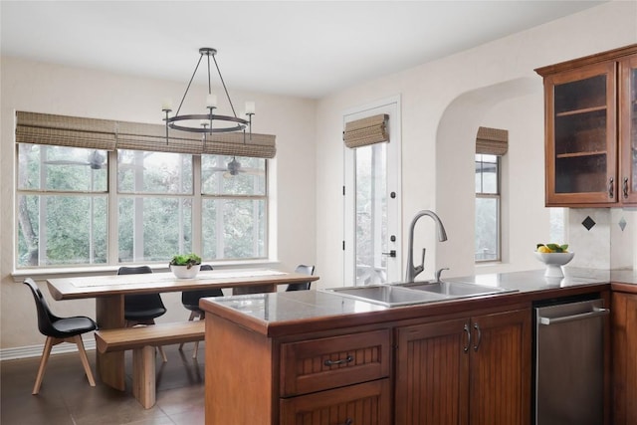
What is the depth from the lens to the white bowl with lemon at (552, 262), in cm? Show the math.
Opposite edges: (535, 254), (574, 254)
Physical span across the line of sight ≈ 23.6 cm
Span in pixels = 574 − 535 = 39 px
Focal length ≈ 520 px
Depth = focal length × physical span / span in pixels = 520 × 23.6 / 39 = 314.7 cm
